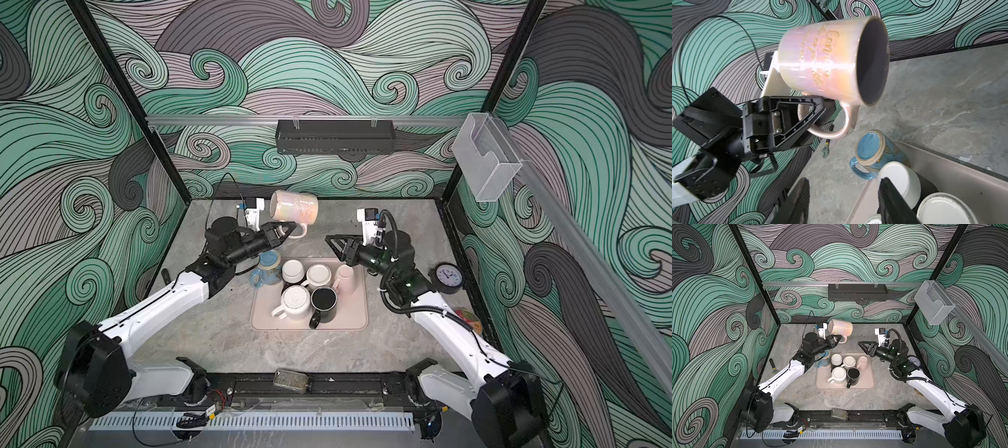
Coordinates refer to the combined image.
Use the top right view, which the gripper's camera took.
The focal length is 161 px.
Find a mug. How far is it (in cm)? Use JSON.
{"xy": [825, 62], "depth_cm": 15.6}
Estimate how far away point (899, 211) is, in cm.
6.8
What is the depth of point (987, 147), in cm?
31.1
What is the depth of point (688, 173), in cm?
25.4
